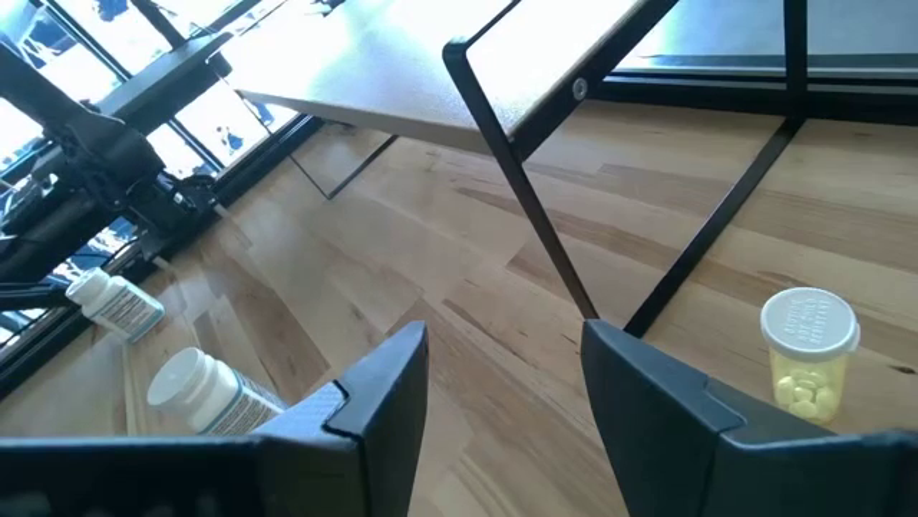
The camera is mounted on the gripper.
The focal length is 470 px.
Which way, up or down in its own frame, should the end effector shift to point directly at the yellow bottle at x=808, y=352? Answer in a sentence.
In gripper coordinates, the vertical direction toward the yellow bottle at x=808, y=352 is down.
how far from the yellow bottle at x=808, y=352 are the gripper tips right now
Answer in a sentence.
The separation between the fingertips and the yellow bottle at x=808, y=352 measures 113mm.
